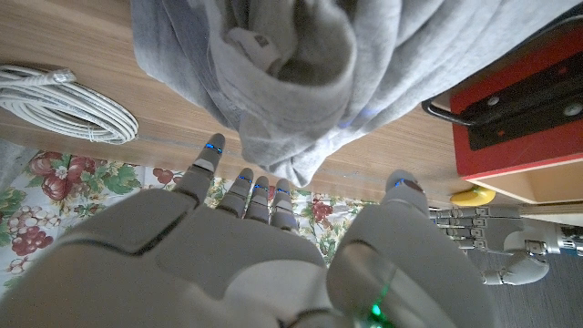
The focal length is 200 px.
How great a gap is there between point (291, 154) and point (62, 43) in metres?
0.26

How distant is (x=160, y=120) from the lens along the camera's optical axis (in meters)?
0.33

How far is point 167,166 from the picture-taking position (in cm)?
59.2

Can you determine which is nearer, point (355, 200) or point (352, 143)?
point (352, 143)

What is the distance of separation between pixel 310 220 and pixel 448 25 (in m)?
0.70

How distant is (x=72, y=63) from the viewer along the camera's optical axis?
222 millimetres

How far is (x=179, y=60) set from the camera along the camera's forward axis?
15.4cm

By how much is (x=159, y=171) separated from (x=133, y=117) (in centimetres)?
35.2

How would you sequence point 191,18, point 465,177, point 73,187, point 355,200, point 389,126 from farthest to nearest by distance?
point 355,200
point 73,187
point 389,126
point 465,177
point 191,18

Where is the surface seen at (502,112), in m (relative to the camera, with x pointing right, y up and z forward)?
(0.183, 0.044, 0.172)

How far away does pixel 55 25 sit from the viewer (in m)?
0.18

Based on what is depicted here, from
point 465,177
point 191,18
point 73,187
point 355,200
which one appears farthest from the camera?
point 355,200

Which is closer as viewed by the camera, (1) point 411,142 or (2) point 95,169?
(1) point 411,142

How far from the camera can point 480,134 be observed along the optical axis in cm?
18.8

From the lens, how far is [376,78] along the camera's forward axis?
93mm

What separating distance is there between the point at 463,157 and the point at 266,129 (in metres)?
0.21

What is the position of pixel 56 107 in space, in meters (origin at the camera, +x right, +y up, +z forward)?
(-0.289, 0.070, 0.252)

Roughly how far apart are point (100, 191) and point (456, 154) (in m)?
0.78

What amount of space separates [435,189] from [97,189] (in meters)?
0.97

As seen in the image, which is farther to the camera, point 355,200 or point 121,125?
point 355,200

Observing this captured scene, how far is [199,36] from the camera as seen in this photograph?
0.15 metres

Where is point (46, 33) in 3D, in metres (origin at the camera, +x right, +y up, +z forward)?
(-0.223, 0.116, 0.187)

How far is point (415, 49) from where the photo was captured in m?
0.09
